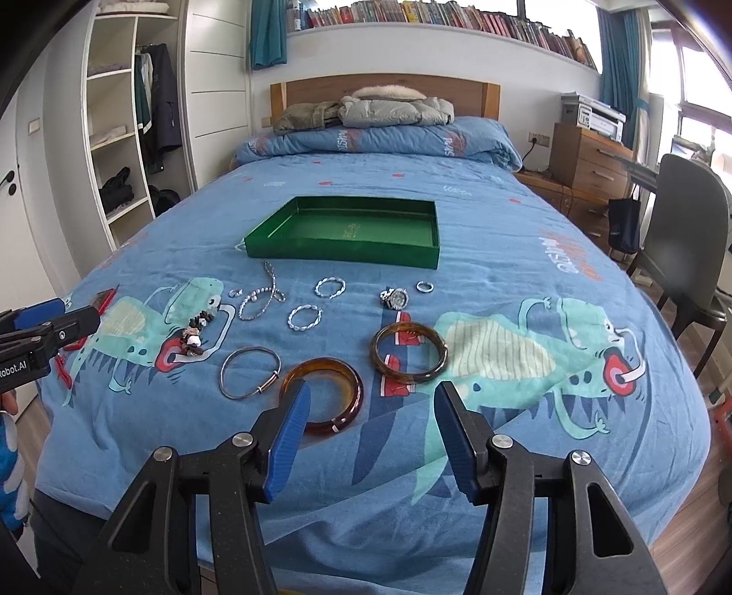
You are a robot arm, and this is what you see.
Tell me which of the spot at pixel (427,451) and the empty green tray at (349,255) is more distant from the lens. I'd go with the empty green tray at (349,255).
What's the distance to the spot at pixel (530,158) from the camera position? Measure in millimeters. Looks like 1583 mm.
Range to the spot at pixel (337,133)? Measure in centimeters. It's 124.3 cm away.
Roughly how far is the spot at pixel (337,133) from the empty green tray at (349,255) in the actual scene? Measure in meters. About 1.205 m apart.
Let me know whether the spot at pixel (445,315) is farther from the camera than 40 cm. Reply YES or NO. NO
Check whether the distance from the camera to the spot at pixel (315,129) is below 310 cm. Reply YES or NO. YES
